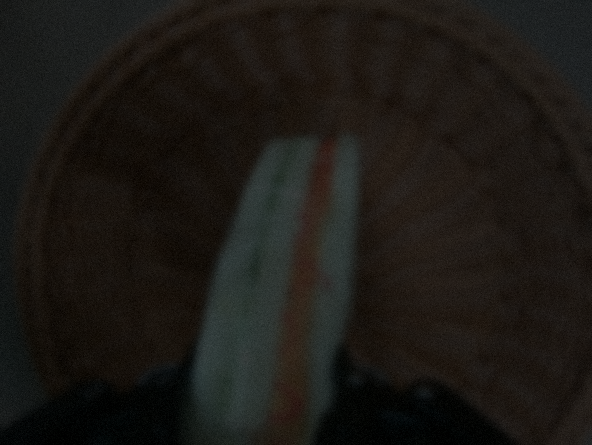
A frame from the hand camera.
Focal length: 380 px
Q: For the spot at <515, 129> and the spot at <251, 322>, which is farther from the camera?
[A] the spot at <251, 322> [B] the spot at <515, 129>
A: B
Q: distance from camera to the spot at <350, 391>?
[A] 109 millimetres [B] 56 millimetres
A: A
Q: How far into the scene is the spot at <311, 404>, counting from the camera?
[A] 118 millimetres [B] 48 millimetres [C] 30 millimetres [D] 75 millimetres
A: A
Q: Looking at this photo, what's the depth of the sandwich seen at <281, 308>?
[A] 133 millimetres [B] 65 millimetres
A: A
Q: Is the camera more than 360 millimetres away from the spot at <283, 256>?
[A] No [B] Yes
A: A
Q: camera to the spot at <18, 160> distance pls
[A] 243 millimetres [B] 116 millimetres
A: A
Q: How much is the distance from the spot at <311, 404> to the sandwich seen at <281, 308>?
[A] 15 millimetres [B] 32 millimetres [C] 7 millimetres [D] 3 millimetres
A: B
